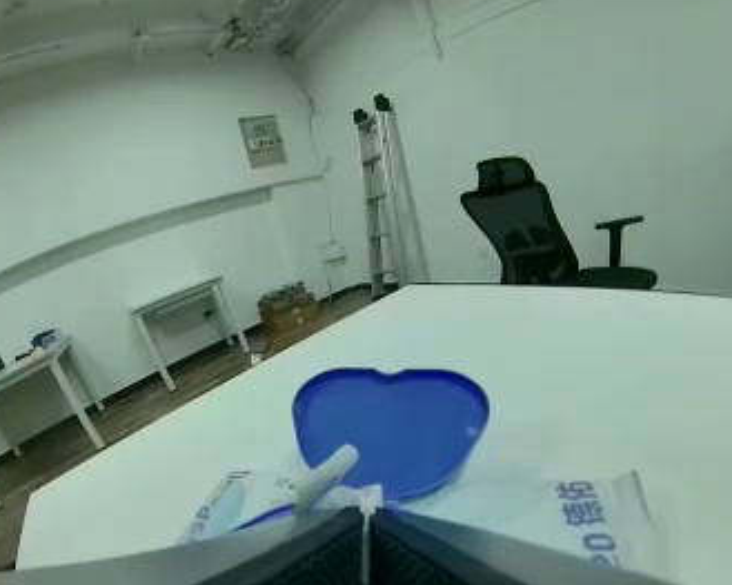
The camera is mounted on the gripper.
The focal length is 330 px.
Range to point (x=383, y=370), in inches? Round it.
Close to 12in.
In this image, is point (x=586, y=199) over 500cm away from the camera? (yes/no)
no
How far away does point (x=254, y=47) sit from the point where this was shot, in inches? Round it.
The depth is 126in.
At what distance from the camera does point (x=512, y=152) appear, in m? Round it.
Maybe 2.29m.
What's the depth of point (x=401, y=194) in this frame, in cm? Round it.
It's 310cm away.
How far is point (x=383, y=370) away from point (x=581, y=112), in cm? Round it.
My estimate is 240cm.
